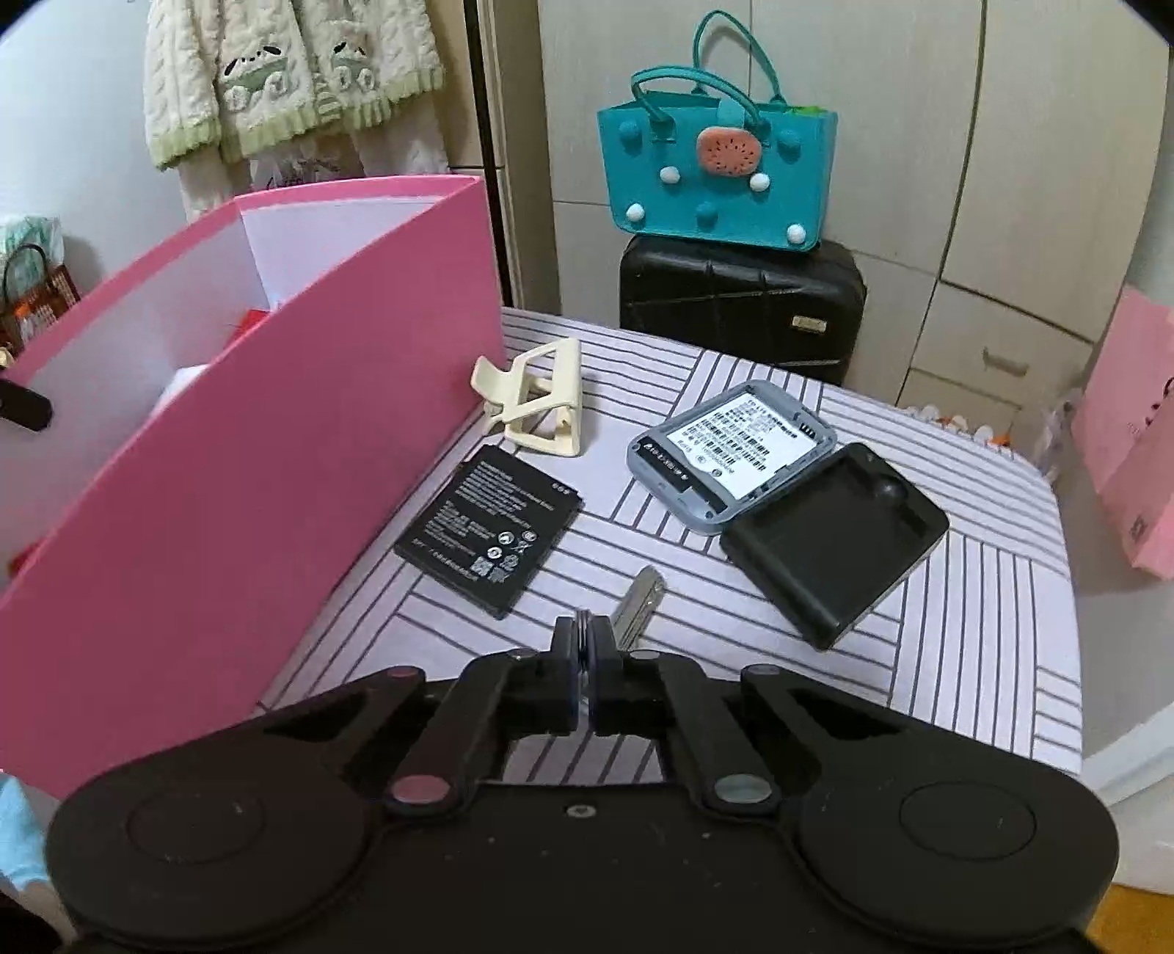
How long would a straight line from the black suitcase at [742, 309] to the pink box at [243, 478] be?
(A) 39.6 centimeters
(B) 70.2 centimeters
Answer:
B
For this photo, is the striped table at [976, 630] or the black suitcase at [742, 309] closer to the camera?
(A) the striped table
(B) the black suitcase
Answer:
A
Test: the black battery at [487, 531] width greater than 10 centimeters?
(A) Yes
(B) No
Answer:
B
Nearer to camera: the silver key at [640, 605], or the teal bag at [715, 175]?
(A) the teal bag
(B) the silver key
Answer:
B
